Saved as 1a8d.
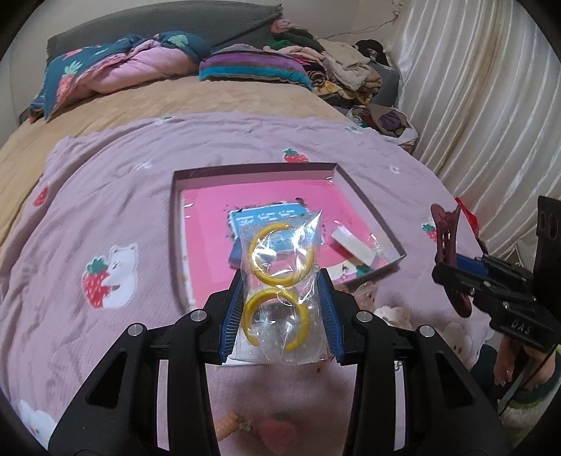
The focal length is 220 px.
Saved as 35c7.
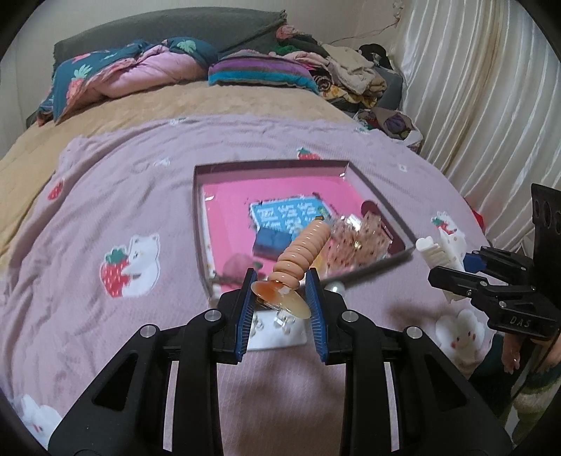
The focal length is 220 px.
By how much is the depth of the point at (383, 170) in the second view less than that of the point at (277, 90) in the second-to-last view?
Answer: 37.7 centimeters.
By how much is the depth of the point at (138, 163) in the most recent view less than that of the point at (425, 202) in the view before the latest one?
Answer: 10.2 centimeters.
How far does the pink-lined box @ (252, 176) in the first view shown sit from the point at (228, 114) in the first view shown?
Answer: 31.9 centimeters.
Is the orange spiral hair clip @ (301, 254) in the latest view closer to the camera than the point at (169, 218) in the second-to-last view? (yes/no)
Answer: Yes.
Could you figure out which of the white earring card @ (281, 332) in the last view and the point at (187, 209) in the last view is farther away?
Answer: The point at (187, 209) in the last view.
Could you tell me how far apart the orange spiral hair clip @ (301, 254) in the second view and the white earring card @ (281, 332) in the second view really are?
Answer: 11.5 centimeters.
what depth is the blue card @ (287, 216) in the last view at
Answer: 32.3 centimeters.
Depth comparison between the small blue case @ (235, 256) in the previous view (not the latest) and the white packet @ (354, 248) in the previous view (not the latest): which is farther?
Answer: The white packet.
